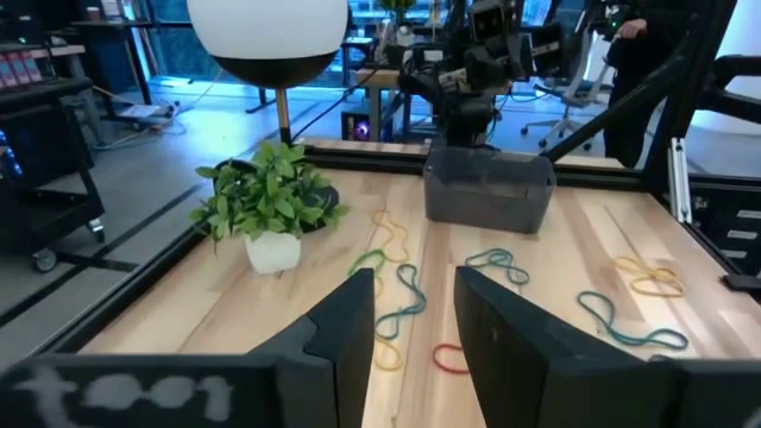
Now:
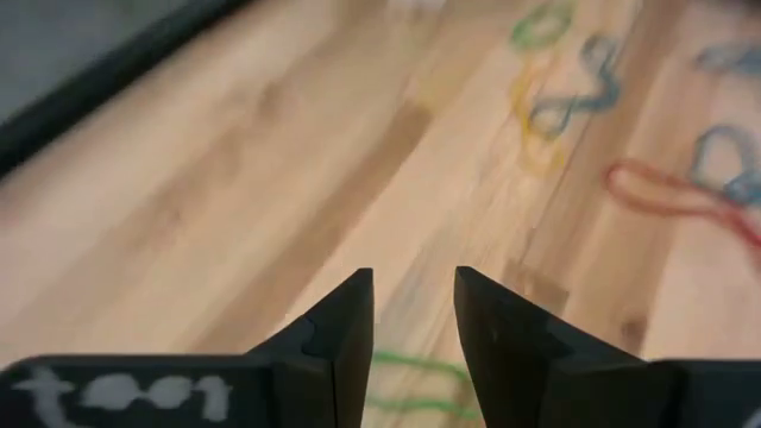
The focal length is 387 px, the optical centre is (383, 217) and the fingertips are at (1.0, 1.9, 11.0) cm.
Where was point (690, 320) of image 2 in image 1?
out of view
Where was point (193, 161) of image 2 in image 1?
out of view
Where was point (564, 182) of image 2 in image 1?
[407, 371]
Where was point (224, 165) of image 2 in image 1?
out of view
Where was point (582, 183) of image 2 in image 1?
[419, 368]
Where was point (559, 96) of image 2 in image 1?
[389, 310]
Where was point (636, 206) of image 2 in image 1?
[454, 372]
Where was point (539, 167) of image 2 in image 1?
[387, 365]
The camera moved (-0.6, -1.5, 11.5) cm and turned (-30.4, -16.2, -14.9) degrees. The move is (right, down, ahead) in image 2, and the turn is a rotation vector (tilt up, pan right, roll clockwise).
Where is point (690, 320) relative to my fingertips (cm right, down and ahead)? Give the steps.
Match in image 1: out of view, so can't triangulate
Depth by eye ≈ 21.8 cm
Right of the camera ≈ 17.6 cm
Down from the camera ≈ 5.9 cm
From the fingertips = (right, down, depth) − fingertips = (17.6, 5.9, 21.8) − (1.0, 1.9, 11.0) = (16.6, 4.0, 10.8) cm
Would closing now pinch that exact spot? no
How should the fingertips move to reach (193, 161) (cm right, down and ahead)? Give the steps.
Match in image 1: out of view, so can't triangulate
Depth by eye ≈ 27.5 cm
Right of the camera ≈ -13.6 cm
Down from the camera ≈ -4.1 cm
From the fingertips = (right, down, depth) − fingertips = (-13.6, -4.1, 27.5) − (1.0, 1.9, 11.0) = (-14.6, -6.0, 16.5) cm
Would closing now pinch that exact spot? no
